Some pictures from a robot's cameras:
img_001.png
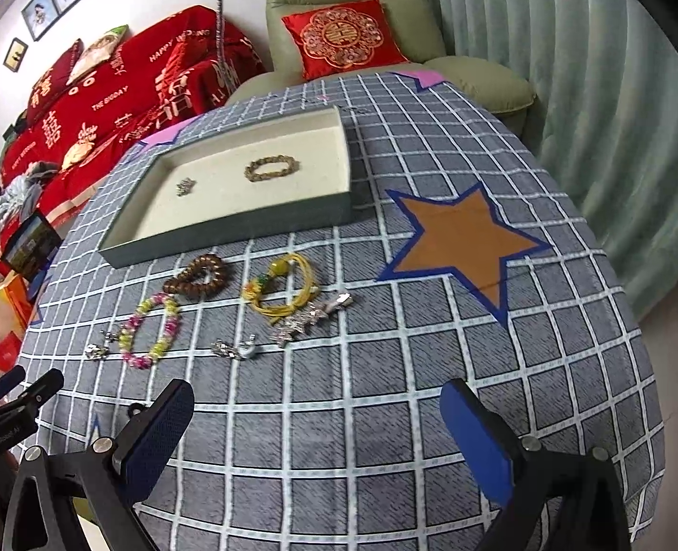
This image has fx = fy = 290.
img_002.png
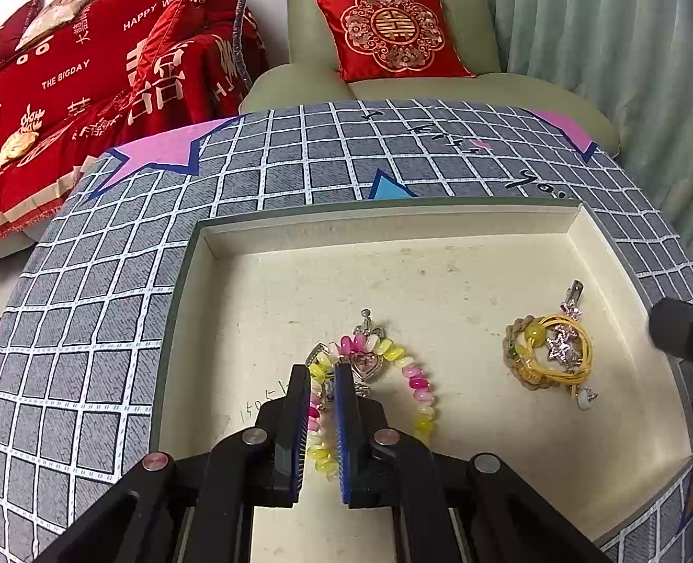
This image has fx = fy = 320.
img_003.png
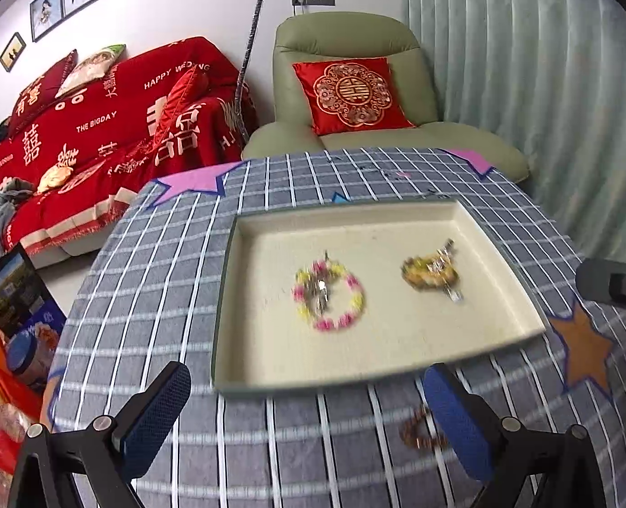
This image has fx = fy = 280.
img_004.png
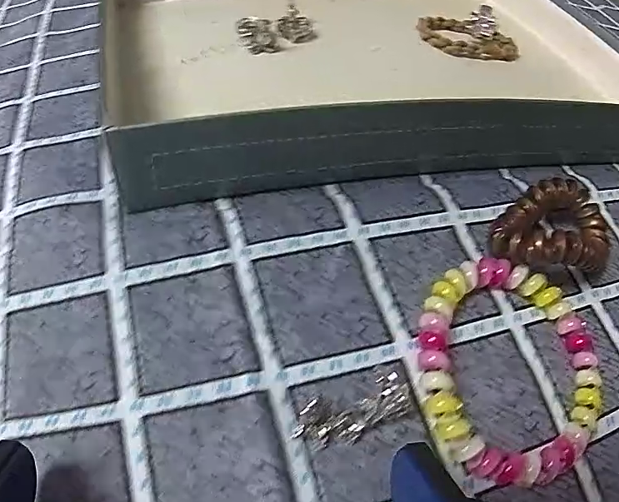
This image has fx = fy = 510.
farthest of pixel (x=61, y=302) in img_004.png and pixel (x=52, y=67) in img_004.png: pixel (x=52, y=67) in img_004.png
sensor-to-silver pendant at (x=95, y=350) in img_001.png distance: 21.1 centimetres
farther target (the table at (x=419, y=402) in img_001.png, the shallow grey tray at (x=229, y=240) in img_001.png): the shallow grey tray
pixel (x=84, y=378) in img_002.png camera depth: 15.3 centimetres
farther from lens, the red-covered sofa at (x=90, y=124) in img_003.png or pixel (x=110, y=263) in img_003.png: the red-covered sofa at (x=90, y=124) in img_003.png
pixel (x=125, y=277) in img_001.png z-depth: 26.3 centimetres
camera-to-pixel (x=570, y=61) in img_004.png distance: 30.0 centimetres
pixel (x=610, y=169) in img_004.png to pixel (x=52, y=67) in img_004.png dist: 28.8 centimetres
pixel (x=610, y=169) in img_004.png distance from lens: 21.8 centimetres
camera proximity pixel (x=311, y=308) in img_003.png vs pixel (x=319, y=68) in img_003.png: pixel (x=311, y=308) in img_003.png
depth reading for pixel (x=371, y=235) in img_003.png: 32.7 centimetres
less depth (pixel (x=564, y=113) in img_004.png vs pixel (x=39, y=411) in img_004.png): pixel (x=39, y=411) in img_004.png
